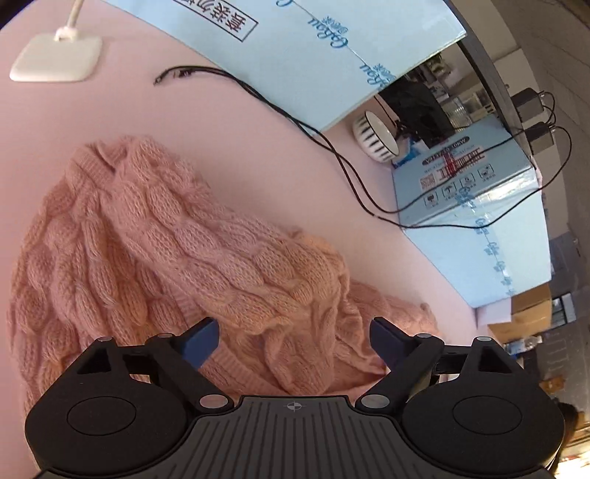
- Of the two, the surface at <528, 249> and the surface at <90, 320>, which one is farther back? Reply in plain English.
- The surface at <528, 249> is more distant.
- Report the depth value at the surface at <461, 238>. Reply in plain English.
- Close to 46 centimetres.
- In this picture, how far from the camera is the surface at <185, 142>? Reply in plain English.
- The surface at <185, 142> sits about 22 centimetres away.
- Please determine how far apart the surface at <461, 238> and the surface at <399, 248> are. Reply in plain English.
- Around 14 centimetres, point to point.
